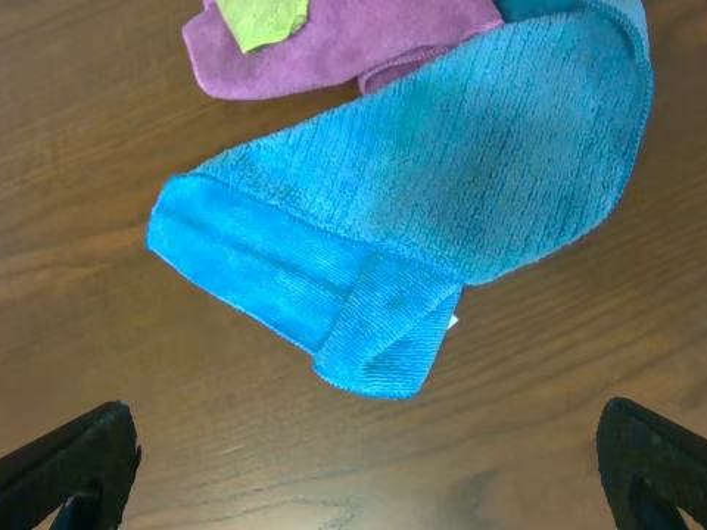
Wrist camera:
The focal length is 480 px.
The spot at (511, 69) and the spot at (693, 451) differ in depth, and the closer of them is the spot at (693, 451).
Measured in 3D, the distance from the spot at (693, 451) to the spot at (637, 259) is 20.6 centimeters.
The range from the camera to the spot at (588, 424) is 23.7 centimeters.
